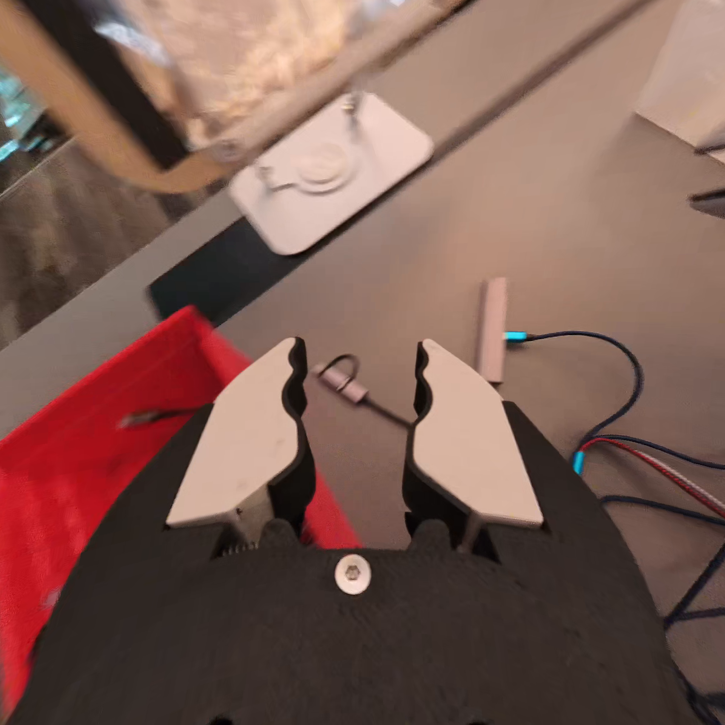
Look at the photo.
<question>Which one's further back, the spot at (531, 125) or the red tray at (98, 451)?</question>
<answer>spot at (531, 125)</answer>
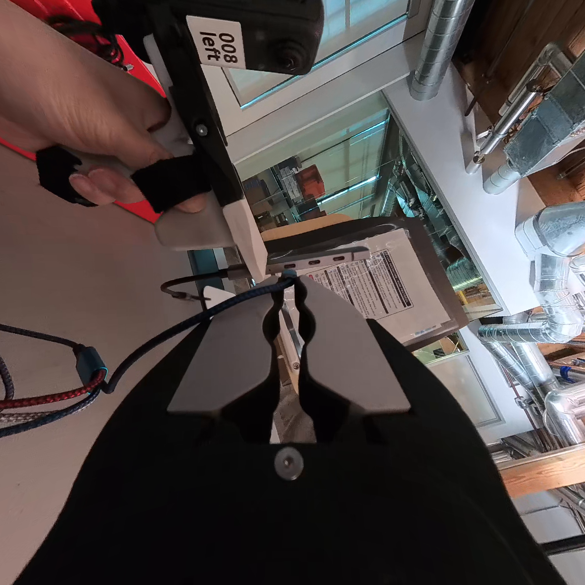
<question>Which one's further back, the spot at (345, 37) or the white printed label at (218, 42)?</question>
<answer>spot at (345, 37)</answer>
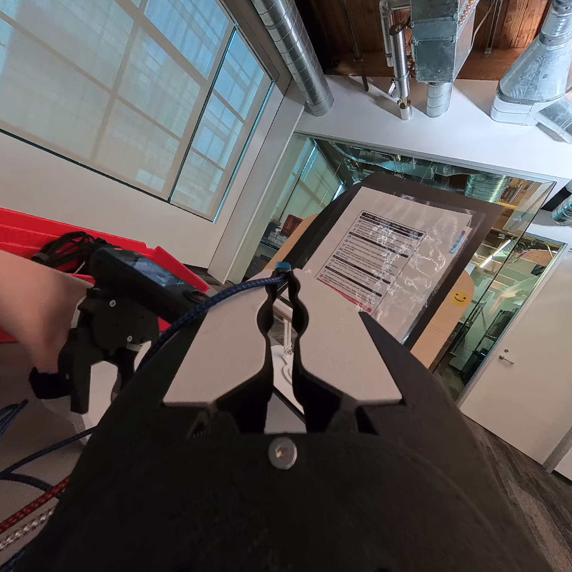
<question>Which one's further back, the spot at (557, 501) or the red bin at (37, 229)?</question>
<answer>spot at (557, 501)</answer>
